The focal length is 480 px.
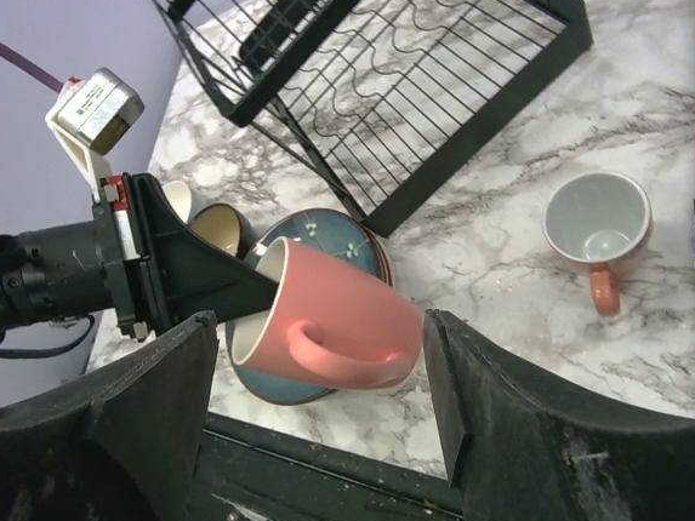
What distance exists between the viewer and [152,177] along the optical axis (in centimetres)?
28.2

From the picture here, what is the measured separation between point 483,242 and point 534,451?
1.363ft

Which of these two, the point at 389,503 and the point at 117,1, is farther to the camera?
the point at 117,1

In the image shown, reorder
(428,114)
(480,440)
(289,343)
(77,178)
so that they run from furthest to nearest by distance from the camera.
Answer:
(77,178) → (428,114) → (289,343) → (480,440)

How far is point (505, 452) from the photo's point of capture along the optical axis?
81mm

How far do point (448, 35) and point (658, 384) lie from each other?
441mm

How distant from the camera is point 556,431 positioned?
61mm

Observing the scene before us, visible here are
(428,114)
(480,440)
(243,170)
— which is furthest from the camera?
(243,170)

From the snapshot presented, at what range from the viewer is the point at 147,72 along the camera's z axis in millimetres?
946

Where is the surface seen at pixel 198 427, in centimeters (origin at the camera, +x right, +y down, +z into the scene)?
(-4.0, 4.5, 12.7)

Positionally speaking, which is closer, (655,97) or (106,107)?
(106,107)

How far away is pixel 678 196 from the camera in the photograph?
38.5 cm

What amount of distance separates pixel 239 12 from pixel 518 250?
2.382 feet

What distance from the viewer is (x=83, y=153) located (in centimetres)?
26.3

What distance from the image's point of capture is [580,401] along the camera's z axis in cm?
7.8

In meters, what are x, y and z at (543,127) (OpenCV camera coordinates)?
(0.194, -0.131, 0.469)

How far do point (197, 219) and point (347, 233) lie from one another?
0.797 ft

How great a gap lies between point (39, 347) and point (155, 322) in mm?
660

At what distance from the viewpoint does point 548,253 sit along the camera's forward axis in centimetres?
42.9

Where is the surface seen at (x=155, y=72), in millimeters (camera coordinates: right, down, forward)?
(-393, -387, 962)

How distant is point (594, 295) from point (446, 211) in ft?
0.646

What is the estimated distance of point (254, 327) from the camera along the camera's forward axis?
31.3 centimetres

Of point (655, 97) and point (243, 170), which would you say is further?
point (243, 170)
